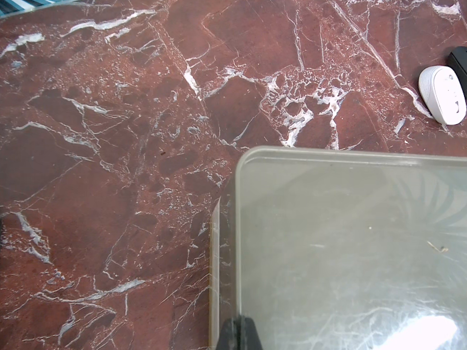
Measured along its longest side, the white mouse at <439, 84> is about 10 cm.
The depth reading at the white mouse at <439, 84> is 38 cm.
